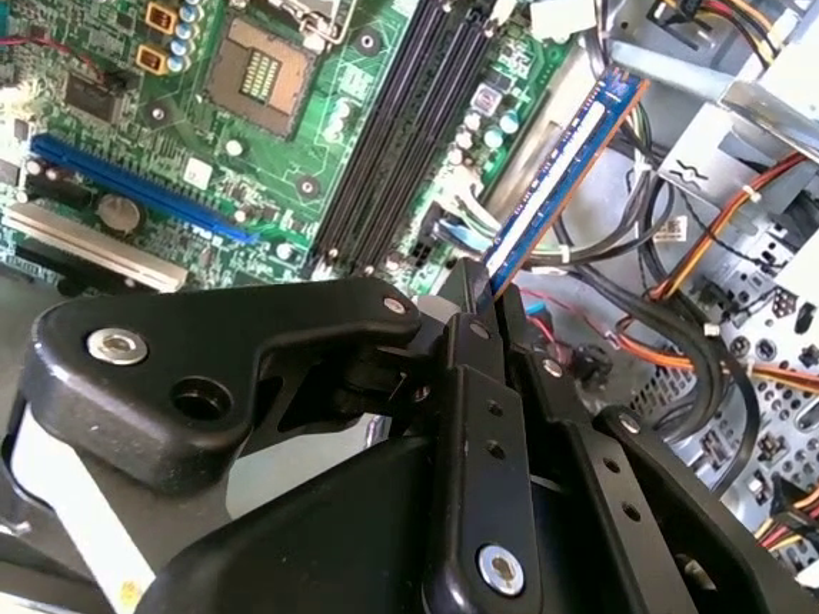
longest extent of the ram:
6 centimetres.
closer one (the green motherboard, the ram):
The ram.
